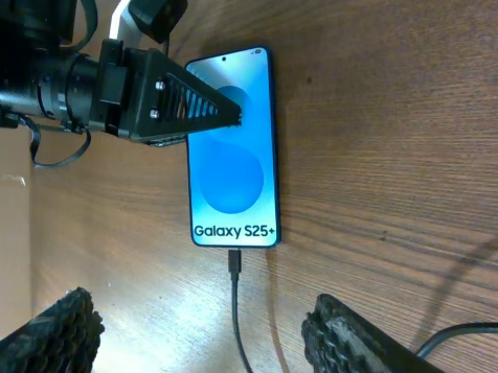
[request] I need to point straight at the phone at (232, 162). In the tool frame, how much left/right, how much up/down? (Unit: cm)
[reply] right 2.1, then down 2.8
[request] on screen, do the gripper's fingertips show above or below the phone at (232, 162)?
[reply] Below
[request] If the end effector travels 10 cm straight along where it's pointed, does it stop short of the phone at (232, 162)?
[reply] Yes
